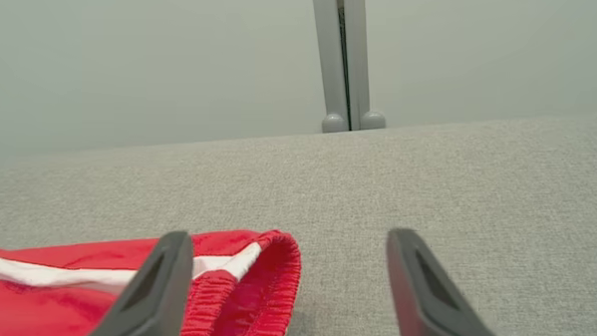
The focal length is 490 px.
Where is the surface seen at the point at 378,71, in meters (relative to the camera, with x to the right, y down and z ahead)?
(0.128, -0.153, 0.812)

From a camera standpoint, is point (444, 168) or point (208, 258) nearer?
point (208, 258)

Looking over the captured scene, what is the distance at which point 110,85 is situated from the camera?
2.883 feet

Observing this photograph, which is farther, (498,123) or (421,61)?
(421,61)

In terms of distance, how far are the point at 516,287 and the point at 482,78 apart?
591 mm

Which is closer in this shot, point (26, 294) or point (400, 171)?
point (26, 294)

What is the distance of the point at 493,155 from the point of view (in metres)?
0.404

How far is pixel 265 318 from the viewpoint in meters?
0.220

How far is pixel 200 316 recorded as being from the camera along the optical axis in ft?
0.641

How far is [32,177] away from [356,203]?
0.336 metres

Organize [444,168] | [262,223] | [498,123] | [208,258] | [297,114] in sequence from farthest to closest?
[297,114]
[498,123]
[444,168]
[262,223]
[208,258]

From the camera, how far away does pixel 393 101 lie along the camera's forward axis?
0.833m

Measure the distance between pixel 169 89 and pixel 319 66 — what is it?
266 millimetres

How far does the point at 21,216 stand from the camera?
0.406 meters

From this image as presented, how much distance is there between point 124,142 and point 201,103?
0.179 metres

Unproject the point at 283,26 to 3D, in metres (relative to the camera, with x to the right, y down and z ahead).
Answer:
(-0.024, -0.224, 0.802)

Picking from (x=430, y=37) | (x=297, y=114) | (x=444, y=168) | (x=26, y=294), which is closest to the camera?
(x=26, y=294)

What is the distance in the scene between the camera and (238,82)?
85.4 centimetres

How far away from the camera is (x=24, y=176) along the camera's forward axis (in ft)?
1.596

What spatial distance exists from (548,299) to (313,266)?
0.128 meters

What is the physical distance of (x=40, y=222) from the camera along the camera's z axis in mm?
392

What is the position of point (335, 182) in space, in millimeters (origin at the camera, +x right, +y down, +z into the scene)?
(29, 12, 387)

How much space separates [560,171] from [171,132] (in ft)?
2.261
